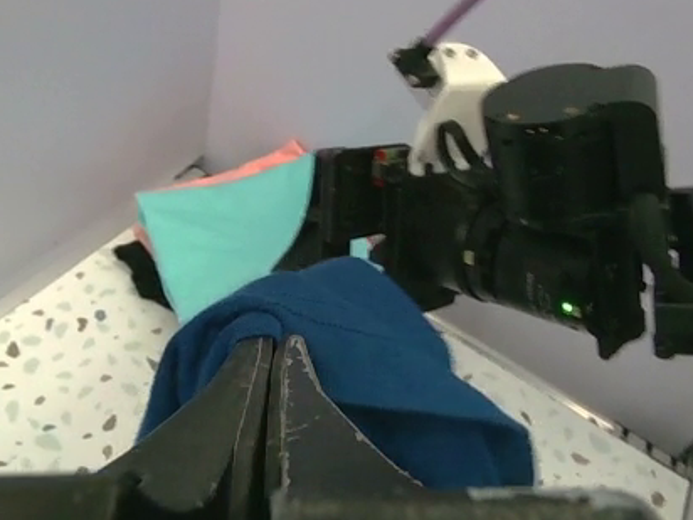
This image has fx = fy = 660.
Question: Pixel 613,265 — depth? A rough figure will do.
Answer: About 29 centimeters.

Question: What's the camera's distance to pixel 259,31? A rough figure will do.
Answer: 79 centimeters.

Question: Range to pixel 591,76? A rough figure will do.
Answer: About 27 centimeters from the camera.

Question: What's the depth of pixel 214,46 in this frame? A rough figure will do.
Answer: 83 centimeters, roughly.

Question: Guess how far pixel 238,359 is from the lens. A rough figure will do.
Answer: Close to 12 centimeters.

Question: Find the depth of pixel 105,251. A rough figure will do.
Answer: The depth is 78 centimeters.

